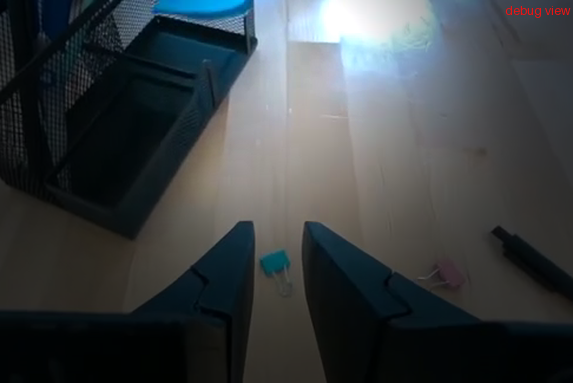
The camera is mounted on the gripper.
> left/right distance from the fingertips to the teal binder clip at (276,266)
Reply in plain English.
From here, 12 mm to the right.
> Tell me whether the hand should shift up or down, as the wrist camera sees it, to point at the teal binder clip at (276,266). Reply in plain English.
Down, toward the teal binder clip at (276,266).
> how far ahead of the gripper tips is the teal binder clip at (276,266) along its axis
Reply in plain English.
94 mm forward.
